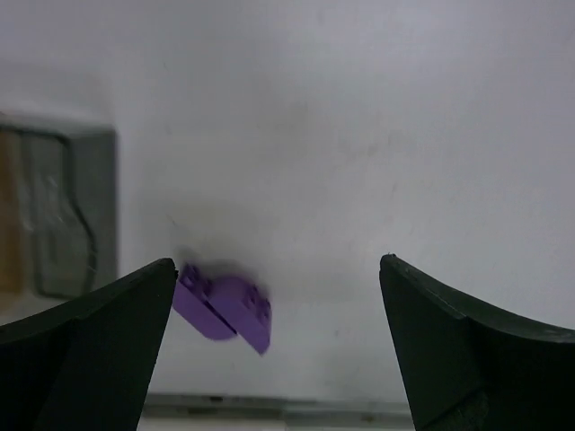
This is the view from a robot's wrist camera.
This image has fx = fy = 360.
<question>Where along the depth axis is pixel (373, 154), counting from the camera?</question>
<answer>24.8cm.</answer>
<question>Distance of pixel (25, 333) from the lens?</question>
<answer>7.3cm.</answer>
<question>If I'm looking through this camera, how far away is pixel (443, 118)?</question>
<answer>23.9cm.</answer>
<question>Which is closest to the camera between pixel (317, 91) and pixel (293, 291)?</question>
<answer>Pixel (317, 91).</answer>
